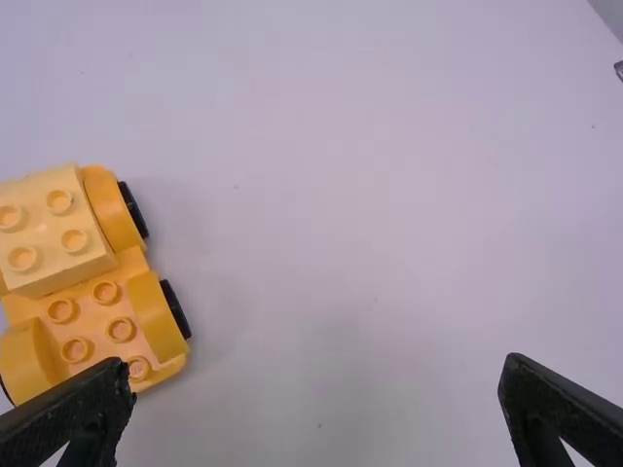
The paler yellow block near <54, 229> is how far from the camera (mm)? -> 133 millimetres
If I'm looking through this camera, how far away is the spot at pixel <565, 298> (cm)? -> 21.9 centimetres
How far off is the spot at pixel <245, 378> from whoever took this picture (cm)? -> 16.8 centimetres
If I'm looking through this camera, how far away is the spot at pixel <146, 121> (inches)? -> 7.7 inches
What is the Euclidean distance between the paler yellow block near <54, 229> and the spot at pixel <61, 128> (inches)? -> 3.1 inches
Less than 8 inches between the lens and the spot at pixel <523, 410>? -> Yes
